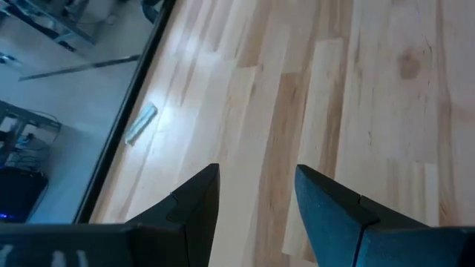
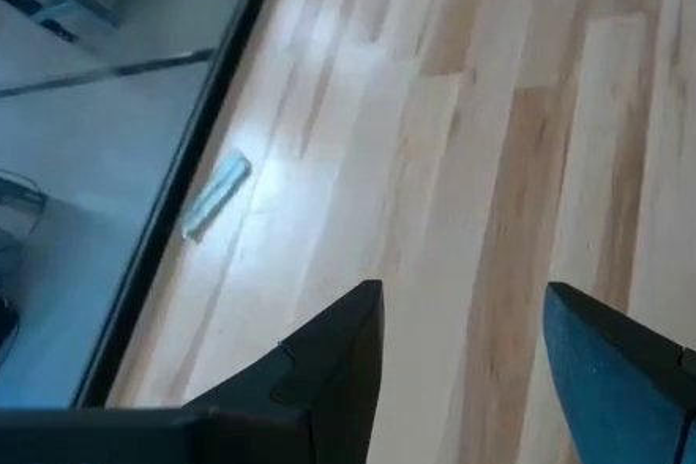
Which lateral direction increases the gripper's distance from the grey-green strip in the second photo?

right

